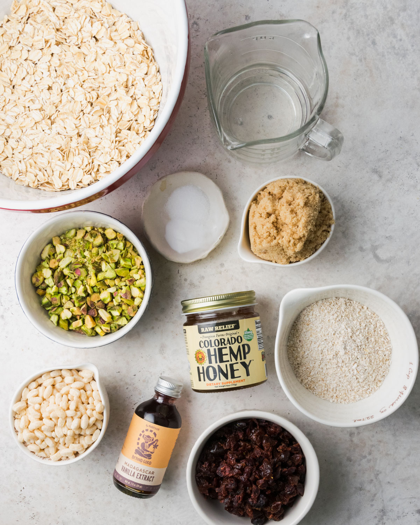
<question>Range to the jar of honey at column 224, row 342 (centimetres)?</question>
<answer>39.3 centimetres.</answer>
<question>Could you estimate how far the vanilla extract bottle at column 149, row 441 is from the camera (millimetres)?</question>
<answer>402 millimetres.</answer>
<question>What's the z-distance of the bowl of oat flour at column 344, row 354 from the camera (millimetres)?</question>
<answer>408 millimetres.</answer>
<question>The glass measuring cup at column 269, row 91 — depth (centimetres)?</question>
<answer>43.5 centimetres.</answer>
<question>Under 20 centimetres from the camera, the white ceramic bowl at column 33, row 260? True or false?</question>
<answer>False.</answer>
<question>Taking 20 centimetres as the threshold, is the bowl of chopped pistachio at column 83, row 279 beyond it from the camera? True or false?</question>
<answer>True.</answer>
